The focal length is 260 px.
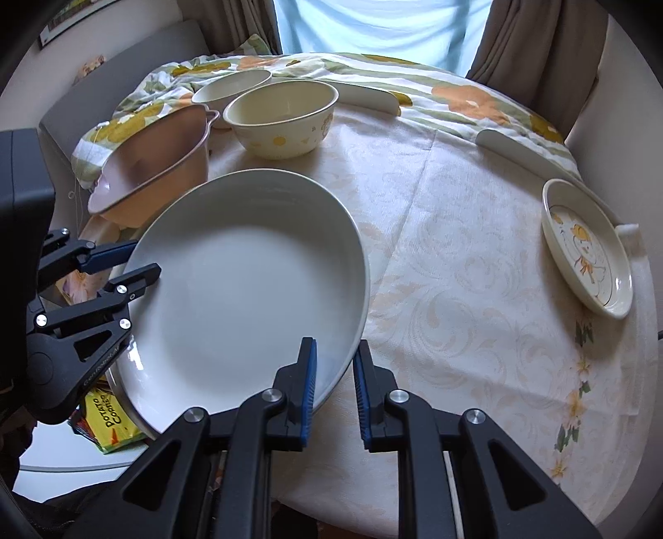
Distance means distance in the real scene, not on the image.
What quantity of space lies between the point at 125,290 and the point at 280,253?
10.8cm

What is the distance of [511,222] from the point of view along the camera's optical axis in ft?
0.627

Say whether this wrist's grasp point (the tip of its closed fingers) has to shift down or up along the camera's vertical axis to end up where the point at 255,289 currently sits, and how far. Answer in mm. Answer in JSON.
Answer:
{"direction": "up", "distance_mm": 32}

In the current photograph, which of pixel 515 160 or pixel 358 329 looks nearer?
pixel 358 329

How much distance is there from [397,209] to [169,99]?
0.979 metres

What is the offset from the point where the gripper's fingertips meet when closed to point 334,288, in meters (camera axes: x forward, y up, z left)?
(0.012, 0.033, 0.000)

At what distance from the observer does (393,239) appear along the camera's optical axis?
0.618ft

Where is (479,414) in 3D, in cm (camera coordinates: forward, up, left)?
(6.3, -4.2, -4.7)

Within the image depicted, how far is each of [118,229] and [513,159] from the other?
475 millimetres

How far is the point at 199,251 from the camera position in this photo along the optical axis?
0.173 meters

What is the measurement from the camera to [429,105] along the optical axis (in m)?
0.279

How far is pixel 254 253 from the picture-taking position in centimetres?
16.6

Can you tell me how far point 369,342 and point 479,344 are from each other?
7.9cm

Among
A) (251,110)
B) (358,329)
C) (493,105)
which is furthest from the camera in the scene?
(493,105)

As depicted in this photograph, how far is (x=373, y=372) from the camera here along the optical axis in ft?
0.293

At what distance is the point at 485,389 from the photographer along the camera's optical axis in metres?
0.137

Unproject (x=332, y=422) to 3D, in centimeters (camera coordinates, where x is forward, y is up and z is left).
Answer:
(13.5, -8.3, 0.0)

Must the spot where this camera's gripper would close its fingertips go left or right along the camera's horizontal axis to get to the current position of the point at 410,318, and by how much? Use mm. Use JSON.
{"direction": "right", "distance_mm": 51}

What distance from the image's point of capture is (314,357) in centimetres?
10.6

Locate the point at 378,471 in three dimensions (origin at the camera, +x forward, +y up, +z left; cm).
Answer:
(12.1, -11.5, -2.8)

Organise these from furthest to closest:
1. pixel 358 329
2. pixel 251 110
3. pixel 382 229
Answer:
pixel 251 110
pixel 382 229
pixel 358 329

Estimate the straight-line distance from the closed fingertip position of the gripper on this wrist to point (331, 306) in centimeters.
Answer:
2.5

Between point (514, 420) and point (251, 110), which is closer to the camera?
point (514, 420)

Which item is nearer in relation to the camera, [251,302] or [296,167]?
[251,302]

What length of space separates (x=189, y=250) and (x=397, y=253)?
158 mm

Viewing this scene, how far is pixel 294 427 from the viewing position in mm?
68

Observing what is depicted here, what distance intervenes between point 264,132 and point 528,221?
0.261 meters
